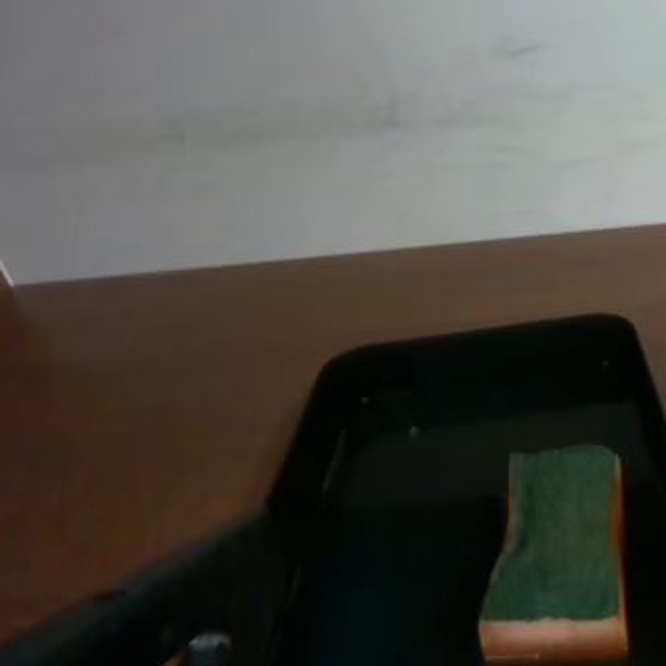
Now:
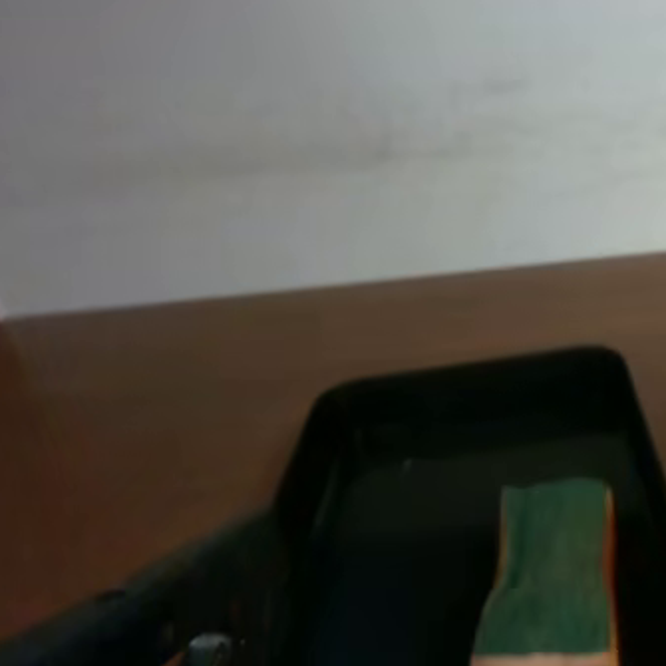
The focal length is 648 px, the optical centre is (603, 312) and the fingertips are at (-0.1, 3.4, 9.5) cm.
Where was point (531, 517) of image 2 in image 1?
[540, 484]
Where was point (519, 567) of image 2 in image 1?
[528, 533]
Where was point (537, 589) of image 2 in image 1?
[545, 555]
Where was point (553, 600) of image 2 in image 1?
[561, 566]
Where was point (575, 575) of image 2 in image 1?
[583, 541]
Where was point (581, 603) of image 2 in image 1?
[589, 569]
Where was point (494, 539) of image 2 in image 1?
[502, 505]
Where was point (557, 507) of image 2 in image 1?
[566, 474]
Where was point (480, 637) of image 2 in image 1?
[487, 602]
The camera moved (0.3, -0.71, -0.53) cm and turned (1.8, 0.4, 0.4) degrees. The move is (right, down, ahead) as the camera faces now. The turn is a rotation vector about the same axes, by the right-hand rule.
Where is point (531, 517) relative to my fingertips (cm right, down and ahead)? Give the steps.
Match in image 1: (540, 484)
Lens distortion: small, but the shift is too small to rely on once the turn is undone
Depth ~ 29.9 cm
Right of the camera = (x - centre x) * depth / focal length = (531 - 603) * 29.9 / 648 = -3.3 cm
Down from the camera = (y - centre y) * depth / focal length = (517 - 312) * 29.9 / 648 = 9.5 cm
Offset = (right, down, depth) - fingertips = (-3.3, 9.5, 29.9) - (-0.1, 3.4, 9.5) = (-3.2, 6.1, 20.4) cm
Between the fingers? no
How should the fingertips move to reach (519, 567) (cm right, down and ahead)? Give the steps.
Match in image 1: (528, 533)
Lens distortion: small, but the shift is too small to rely on once the turn is undone
Depth ~ 27.6 cm
Right of the camera = (x - centre x) * depth / focal length = (519 - 603) * 27.6 / 648 = -3.6 cm
Down from the camera = (y - centre y) * depth / focal length = (567 - 312) * 27.6 / 648 = 10.9 cm
Offset = (right, down, depth) - fingertips = (-3.6, 10.9, 27.6) - (-0.1, 3.4, 9.5) = (-3.5, 7.5, 18.1) cm
Between the fingers? no
